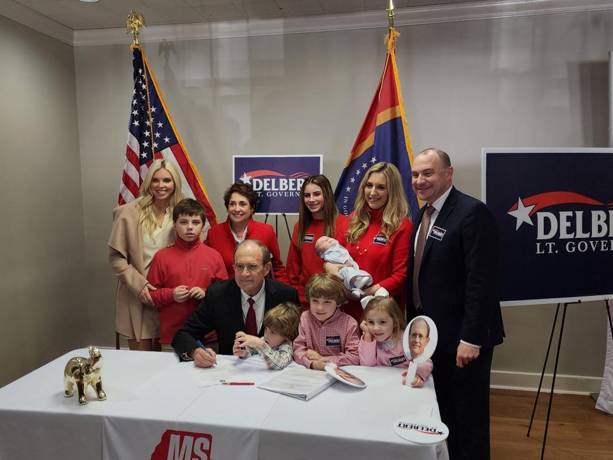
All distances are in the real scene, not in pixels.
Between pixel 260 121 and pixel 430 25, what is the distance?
1481 mm

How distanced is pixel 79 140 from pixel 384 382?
3.60 metres

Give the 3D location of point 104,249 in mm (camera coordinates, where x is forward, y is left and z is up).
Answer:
(4338, 1784, -169)

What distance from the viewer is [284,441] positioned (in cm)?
152

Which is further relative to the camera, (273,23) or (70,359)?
(273,23)

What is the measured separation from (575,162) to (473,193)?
4.11ft

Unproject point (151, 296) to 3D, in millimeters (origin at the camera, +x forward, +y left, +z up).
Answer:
(2856, 898, -384)

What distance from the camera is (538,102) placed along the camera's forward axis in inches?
149

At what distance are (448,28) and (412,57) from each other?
1.04ft

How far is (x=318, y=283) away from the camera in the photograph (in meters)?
2.12

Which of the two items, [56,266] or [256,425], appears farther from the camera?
[56,266]

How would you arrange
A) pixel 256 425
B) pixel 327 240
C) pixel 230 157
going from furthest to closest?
pixel 230 157 → pixel 327 240 → pixel 256 425

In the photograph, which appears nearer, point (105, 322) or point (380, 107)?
point (380, 107)

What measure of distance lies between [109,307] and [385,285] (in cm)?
281

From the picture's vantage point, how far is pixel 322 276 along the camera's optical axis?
2.16 meters

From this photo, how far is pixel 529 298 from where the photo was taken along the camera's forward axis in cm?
265

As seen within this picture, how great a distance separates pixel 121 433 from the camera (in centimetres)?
162

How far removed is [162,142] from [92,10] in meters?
1.11

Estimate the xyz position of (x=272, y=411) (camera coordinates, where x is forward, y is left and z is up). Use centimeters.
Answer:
(164, 11, -60)

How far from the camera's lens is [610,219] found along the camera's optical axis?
8.96ft

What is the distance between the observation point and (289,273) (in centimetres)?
309

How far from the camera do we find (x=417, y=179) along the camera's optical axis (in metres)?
2.22

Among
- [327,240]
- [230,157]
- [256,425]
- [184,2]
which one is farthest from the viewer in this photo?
[230,157]
